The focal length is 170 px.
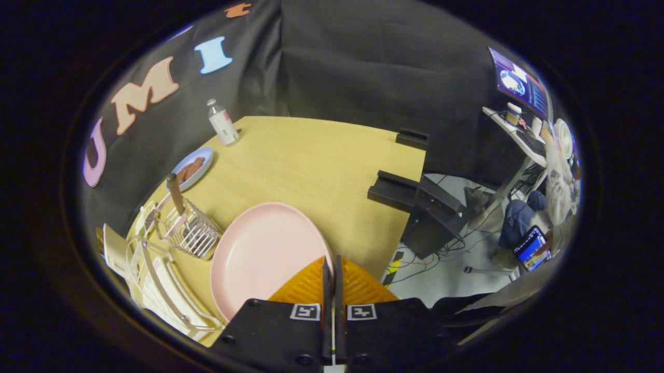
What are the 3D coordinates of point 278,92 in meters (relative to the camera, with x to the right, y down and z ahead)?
(-0.362, -0.734, 0.860)

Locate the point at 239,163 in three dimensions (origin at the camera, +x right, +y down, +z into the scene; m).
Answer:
(-0.271, -0.095, 0.421)

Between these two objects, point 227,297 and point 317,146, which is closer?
point 227,297

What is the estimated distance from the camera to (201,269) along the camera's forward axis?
0.711 feet

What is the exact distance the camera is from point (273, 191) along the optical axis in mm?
346

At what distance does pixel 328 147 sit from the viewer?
0.417 m

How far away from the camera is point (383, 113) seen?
30.08 inches

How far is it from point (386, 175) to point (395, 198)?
4.9cm

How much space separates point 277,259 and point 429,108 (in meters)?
0.877

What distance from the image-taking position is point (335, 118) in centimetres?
90.5

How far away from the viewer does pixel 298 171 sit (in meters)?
0.377

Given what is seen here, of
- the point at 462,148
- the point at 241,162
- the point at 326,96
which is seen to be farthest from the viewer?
the point at 326,96

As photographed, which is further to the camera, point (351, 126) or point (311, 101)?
point (311, 101)

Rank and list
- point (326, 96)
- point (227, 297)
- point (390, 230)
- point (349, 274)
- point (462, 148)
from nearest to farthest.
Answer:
1. point (349, 274)
2. point (227, 297)
3. point (390, 230)
4. point (462, 148)
5. point (326, 96)

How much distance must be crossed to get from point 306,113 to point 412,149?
32.00 inches

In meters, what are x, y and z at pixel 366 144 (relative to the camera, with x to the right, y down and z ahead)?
(0.079, -0.142, 0.407)

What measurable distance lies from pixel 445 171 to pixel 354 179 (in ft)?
2.670

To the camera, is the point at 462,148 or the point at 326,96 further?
the point at 326,96

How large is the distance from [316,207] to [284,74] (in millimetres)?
995

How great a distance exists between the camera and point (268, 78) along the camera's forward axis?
2.422ft

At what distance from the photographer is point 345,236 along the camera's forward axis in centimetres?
26.0

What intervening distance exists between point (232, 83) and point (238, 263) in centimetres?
95.8

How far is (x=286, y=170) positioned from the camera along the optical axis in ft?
1.261
